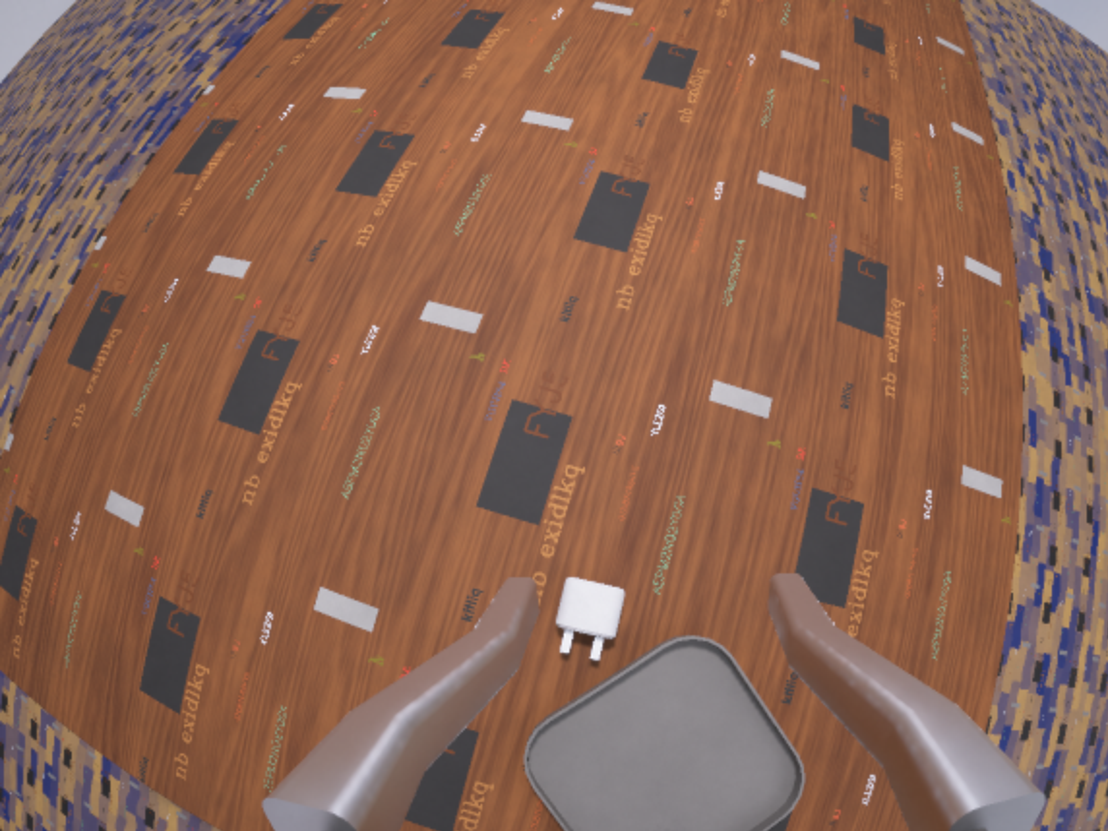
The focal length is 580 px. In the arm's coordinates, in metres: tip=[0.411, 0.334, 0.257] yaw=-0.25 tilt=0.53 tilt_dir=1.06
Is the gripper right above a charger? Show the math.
Charger: pixel (589, 613)
Going straight down, the gripper lands at: (594, 605)
Offset right in the image ≈ -0.004 m
Offset up in the image ≈ -0.005 m
Image right, in the arm's axes = (cos(yaw), sin(yaw)) = (cos(-0.25), sin(-0.25)) = (0.969, -0.247)
Image up, in the arm's axes = (-sin(yaw), cos(yaw)) = (0.247, 0.969)
Move = offset right · image right + offset up · image up = -0.004 · (0.969, -0.247) + (-0.005) · (0.247, 0.969) = (-0.005, -0.004) m
Goal = tip + move = (0.411, 0.334) + (-0.005, -0.004) = (0.406, 0.330) m
Distance to move = √((-0.005)² + (-0.004)²) = 0.006 m
Lined up (within 0.02 m)? 0.006 < 0.02, so yes
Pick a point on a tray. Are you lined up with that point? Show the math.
Tray: pixel (665, 762)
Going straight down, the gripper lands at: (594, 605)
Offset right in the image ≈ 0.053 m
Offset up in the image ≈ -0.121 m
Image right, in the arm's axes = (cos(yaw), sin(yaw)) = (cos(-0.25), sin(-0.25)) = (0.969, -0.247)
Image up, in the arm's axes = (-sin(yaw), cos(yaw)) = (0.247, 0.969)
Move = offset right · image right + offset up · image up = 0.053 · (0.969, -0.247) + (-0.121) · (0.247, 0.969) = (0.021, -0.130) m
Goal = tip + move = (0.411, 0.334) + (0.021, -0.130) = (0.432, 0.204) m
Distance to move = √(0.021² + (-0.130)²) = 0.132 m
Lined up (within 0.02 m)? 0.132 ≥ 0.02, so no
